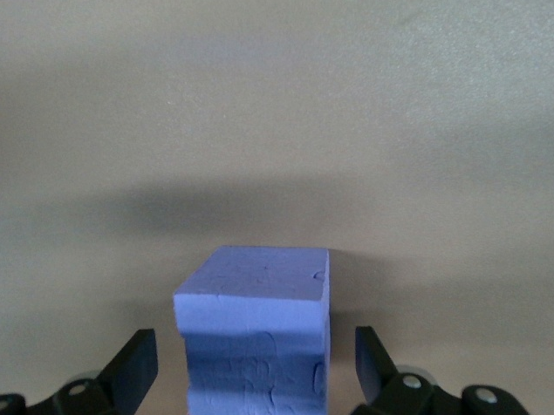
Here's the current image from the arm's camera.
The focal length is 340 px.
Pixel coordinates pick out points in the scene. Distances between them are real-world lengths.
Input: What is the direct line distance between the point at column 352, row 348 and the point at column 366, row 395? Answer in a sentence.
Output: It comes to 57 mm.
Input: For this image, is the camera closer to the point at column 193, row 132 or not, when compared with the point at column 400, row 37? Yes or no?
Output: no
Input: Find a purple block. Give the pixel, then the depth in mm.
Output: column 256, row 339, 125 mm
